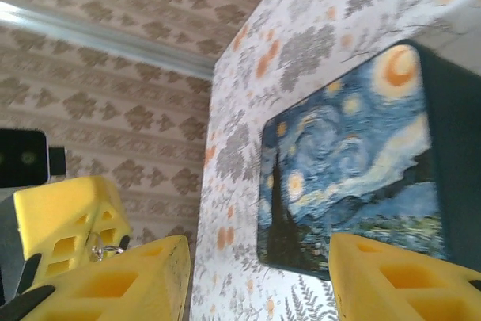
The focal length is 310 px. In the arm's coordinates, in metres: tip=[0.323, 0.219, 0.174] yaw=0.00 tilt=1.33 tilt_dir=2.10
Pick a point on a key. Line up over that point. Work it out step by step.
Key: pixel (104, 246)
Where the gripper would land: (468, 264)
Offset right in the picture ≈ -0.096 m
Offset up in the picture ≈ 0.015 m
Picture right, in the arm's axes = (cos(yaw), sin(yaw)) = (cos(0.00), sin(0.00)) = (1.000, 0.000)
Picture up, in the arm's axes = (-sin(yaw), cos(yaw)) = (0.000, 1.000)
Move = offset right × picture right + offset up × picture up = -0.096 × (1.000, 0.000) + 0.015 × (0.000, 1.000) = (-0.096, 0.015) m
Goal = tip + move = (0.323, 0.219) + (-0.096, 0.015) = (0.227, 0.234) m
Length of the move = √((-0.096)² + 0.015²) = 0.097 m
Lined up to begin with (within 0.02 m)? 0.097 ≥ 0.02, so no
